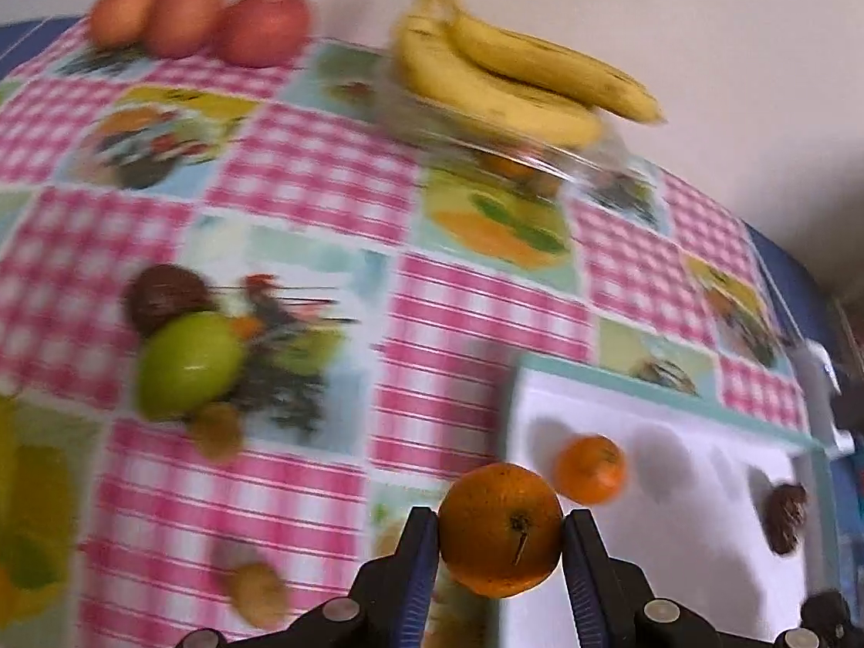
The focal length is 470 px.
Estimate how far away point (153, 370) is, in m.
0.155
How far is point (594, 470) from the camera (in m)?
0.222
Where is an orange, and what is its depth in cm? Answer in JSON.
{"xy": [501, 530], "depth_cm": 11.3}
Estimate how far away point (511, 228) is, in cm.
30.7
